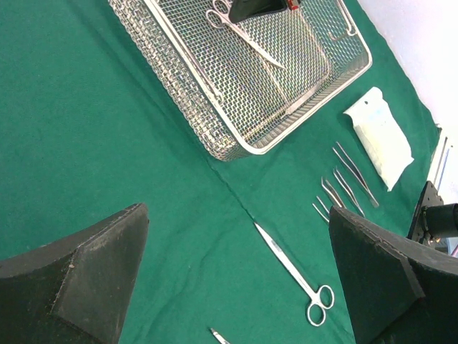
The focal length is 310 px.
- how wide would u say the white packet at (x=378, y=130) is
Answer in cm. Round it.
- 7cm
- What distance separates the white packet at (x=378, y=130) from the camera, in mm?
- 533mm
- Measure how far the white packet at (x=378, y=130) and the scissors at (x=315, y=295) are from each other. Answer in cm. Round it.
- 30cm
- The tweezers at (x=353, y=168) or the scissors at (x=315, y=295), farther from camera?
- the tweezers
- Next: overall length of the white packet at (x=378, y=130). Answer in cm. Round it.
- 15cm
